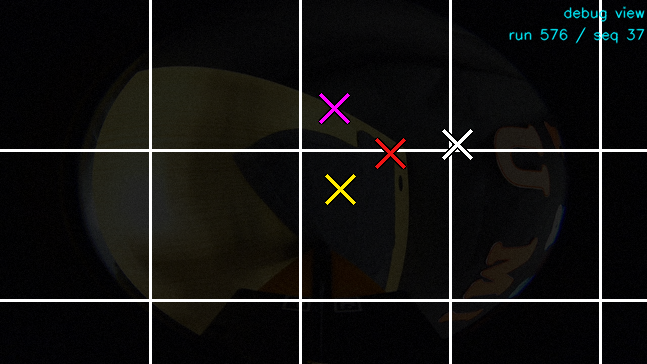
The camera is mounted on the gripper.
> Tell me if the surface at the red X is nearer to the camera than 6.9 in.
no
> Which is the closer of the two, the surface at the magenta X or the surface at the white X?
Pretty sure it's the surface at the magenta X.
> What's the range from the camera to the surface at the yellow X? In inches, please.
It's roughly 9.0 in from the lens.
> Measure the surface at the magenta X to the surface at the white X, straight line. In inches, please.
They're about 23.5 in apart.
